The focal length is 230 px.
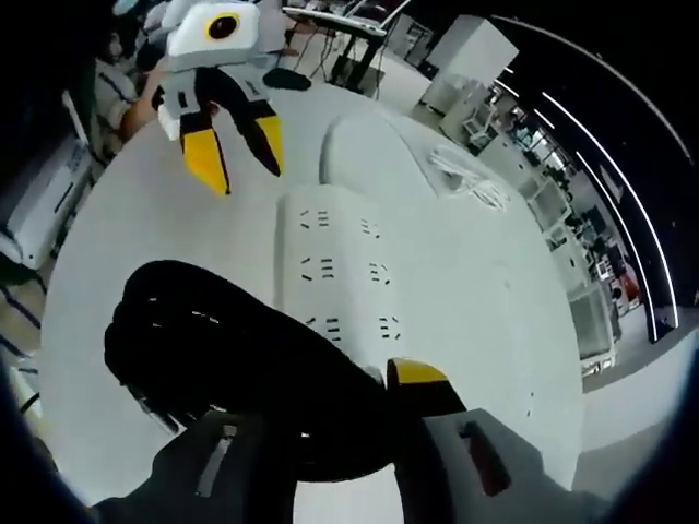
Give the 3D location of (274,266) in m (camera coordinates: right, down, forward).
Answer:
(-0.062, 0.004, 0.190)

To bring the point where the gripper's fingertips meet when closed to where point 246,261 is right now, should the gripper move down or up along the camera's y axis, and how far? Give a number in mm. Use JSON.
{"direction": "up", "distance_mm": 56}

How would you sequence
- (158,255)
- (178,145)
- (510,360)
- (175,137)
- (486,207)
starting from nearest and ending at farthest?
(175,137) → (158,255) → (178,145) → (510,360) → (486,207)

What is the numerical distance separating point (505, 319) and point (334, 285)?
28.8 centimetres

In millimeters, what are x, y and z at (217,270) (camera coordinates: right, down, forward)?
(-104, 7, 166)

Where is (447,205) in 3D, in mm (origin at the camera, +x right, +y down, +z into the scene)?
(169, -96, 360)

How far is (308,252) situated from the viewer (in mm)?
192

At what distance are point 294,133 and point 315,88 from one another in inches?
9.17

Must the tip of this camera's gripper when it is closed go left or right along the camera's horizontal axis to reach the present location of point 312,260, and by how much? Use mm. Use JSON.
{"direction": "left", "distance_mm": 40}

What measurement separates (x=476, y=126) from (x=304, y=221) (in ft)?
11.005

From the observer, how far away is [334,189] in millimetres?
230

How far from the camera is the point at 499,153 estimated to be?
2037 millimetres

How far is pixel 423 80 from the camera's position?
148.0 centimetres

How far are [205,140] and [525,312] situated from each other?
511mm

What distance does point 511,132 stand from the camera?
2920 mm

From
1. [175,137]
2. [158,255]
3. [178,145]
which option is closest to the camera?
[175,137]

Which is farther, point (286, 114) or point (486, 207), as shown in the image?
point (486, 207)

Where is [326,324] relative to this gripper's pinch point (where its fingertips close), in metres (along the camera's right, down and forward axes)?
(-0.027, -0.009, 0.038)

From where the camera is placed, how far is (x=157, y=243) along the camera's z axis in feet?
0.481

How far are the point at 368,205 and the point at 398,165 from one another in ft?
0.547

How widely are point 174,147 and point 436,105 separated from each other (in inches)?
172.45

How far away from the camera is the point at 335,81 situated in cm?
145.5

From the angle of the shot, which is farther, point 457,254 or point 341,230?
point 457,254

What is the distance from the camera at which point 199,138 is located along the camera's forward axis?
0.345 ft

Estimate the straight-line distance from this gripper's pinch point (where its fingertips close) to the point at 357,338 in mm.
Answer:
41

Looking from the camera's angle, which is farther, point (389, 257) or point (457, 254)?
point (457, 254)

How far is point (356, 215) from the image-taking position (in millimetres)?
228
